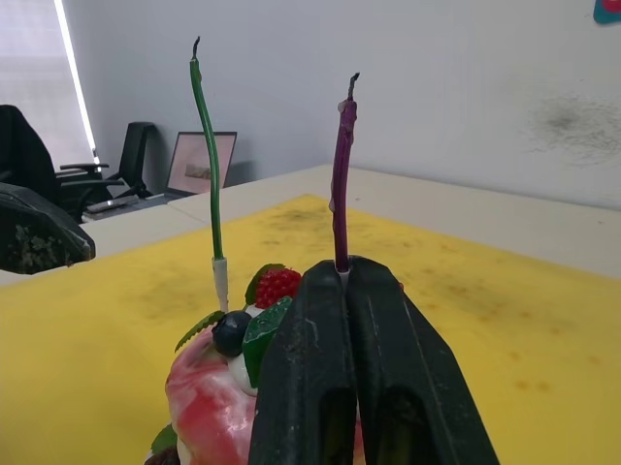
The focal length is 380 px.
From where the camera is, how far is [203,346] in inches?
5.10

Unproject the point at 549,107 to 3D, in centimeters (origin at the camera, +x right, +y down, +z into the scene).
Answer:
(34.1, -17.3, 53.1)

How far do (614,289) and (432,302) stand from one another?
0.477ft

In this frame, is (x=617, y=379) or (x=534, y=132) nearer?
(x=617, y=379)

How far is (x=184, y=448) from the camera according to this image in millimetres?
118

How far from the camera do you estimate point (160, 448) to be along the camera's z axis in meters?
0.153

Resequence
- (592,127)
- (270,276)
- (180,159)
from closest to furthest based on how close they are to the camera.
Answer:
(270,276) < (592,127) < (180,159)

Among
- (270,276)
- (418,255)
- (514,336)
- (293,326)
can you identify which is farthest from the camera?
(418,255)

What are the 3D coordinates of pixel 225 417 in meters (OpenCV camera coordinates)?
(-0.023, 0.053, 0.106)

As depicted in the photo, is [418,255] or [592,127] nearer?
[418,255]

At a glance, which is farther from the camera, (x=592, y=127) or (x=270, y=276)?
(x=592, y=127)

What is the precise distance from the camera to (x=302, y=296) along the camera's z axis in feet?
0.251

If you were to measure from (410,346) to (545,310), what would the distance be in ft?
0.846

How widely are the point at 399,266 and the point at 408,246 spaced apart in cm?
5.0

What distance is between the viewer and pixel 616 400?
189 millimetres

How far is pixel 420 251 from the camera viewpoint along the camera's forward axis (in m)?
0.376

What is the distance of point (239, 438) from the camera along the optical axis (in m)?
0.102

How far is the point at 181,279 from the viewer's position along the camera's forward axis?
0.345m

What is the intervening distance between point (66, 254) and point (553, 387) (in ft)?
0.776

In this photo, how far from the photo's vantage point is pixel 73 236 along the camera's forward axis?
0.125 meters

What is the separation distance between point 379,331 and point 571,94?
0.597 meters

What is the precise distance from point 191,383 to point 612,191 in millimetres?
586

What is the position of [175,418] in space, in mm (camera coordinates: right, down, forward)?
(-42, 59, 117)
